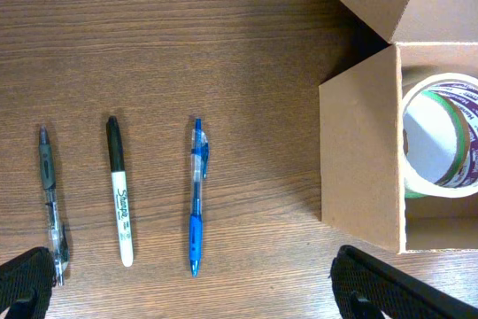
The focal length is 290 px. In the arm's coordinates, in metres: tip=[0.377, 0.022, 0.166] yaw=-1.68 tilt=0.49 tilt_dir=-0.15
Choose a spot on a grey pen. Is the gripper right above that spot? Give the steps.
Grey pen: at (57, 230)
Going straight down, the gripper lands at: (191, 204)
Offset right in the picture ≈ -0.122 m
Offset up in the picture ≈ -0.025 m
Picture right, in the arm's axes = (cos(yaw), sin(yaw)) = (cos(-1.68), sin(-1.68)) = (-0.109, -0.994)
Picture up, in the arm's axes = (-sin(yaw), cos(yaw)) = (0.994, -0.109)
Move = offset right × picture right + offset up × picture up = -0.122 × (-0.109, -0.994) + (-0.025) × (0.994, -0.109) = (-0.012, 0.124) m
Goal = tip + move = (0.377, 0.022) + (-0.012, 0.124) = (0.365, 0.146) m
Length of the move = √((-0.012)² + 0.124²) = 0.125 m
Lined up (within 0.02 m)? 0.125 ≥ 0.02, so no
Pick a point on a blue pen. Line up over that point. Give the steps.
Blue pen: at (200, 145)
Going straight down, the gripper lands at: (191, 204)
Offset right in the picture ≈ 0.007 m
Offset up in the picture ≈ 0.053 m
Picture right, in the arm's axes = (cos(yaw), sin(yaw)) = (cos(-1.68), sin(-1.68)) = (-0.109, -0.994)
Picture up, in the arm's axes = (-sin(yaw), cos(yaw)) = (0.994, -0.109)
Move = offset right × picture right + offset up × picture up = 0.007 × (-0.109, -0.994) + 0.053 × (0.994, -0.109) = (0.052, -0.013) m
Goal = tip + move = (0.377, 0.022) + (0.052, -0.013) = (0.429, 0.009) m
Length of the move = √(0.052² + (-0.013)²) = 0.054 m
Already lined up (within 0.02 m)? 0.054 ≥ 0.02, so no
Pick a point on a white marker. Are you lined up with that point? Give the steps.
White marker: at (113, 133)
Going straight down, the gripper lands at: (191, 204)
Offset right in the picture ≈ -0.071 m
Offset up in the picture ≈ 0.064 m
Picture right, in the arm's axes = (cos(yaw), sin(yaw)) = (cos(-1.68), sin(-1.68)) = (-0.109, -0.994)
Picture up, in the arm's axes = (-sin(yaw), cos(yaw)) = (0.994, -0.109)
Move = offset right × picture right + offset up × picture up = -0.071 × (-0.109, -0.994) + 0.064 × (0.994, -0.109) = (0.071, 0.064) m
Goal = tip + move = (0.377, 0.022) + (0.071, 0.064) = (0.448, 0.086) m
Length of the move = √(0.071² + 0.064²) = 0.096 m
Lined up (within 0.02 m)? 0.096 ≥ 0.02, so no
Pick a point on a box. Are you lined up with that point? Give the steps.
Box: at (430, 29)
Going straight down, the gripper lands at: (191, 204)
Offset right in the picture ≈ 0.150 m
Offset up in the picture ≈ 0.122 m
Picture right, in the arm's axes = (cos(yaw), sin(yaw)) = (cos(-1.68), sin(-1.68)) = (-0.109, -0.994)
Picture up, in the arm's axes = (-sin(yaw), cos(yaw)) = (0.994, -0.109)
Move = offset right × picture right + offset up × picture up = 0.150 × (-0.109, -0.994) + 0.122 × (0.994, -0.109) = (0.105, -0.162) m
Goal = tip + move = (0.377, 0.022) + (0.105, -0.162) = (0.482, -0.140) m
Length of the move = √(0.105² + (-0.162)²) = 0.193 m
Lined up (within 0.02 m)? 0.193 ≥ 0.02, so no
